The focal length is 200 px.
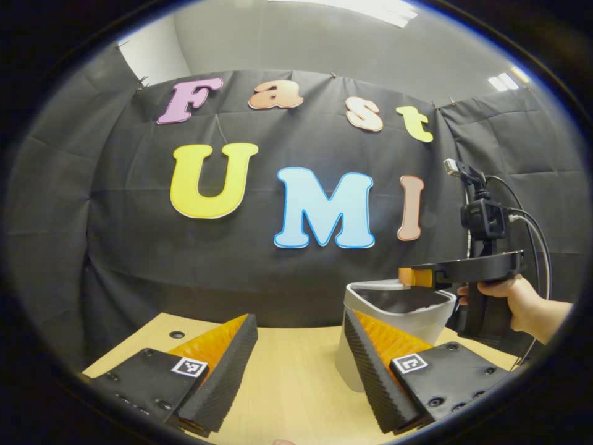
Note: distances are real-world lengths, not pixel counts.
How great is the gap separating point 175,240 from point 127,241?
0.257m

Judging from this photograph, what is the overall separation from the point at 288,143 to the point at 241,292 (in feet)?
2.296

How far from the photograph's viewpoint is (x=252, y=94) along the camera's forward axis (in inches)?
30.44

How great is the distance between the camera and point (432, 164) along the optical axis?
0.889m

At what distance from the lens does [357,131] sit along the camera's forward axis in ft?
2.683

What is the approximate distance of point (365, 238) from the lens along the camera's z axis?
2.477ft

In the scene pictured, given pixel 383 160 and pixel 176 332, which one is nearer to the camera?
pixel 176 332

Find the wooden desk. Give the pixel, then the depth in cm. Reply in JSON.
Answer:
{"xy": [285, 371], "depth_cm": 39.7}

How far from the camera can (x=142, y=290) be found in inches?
24.04

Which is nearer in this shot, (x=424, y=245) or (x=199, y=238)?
(x=199, y=238)

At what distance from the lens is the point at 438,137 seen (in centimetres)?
92.8

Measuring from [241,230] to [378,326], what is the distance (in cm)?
64.7

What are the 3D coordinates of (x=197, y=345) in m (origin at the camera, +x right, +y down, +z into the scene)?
(-0.059, 0.082, 0.085)

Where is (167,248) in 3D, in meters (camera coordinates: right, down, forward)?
(-0.500, 0.109, 0.645)

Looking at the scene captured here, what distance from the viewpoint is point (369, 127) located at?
2.735 ft

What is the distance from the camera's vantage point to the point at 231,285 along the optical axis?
0.684 meters

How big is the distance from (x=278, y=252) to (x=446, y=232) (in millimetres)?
903

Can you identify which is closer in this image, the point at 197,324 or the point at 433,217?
the point at 197,324
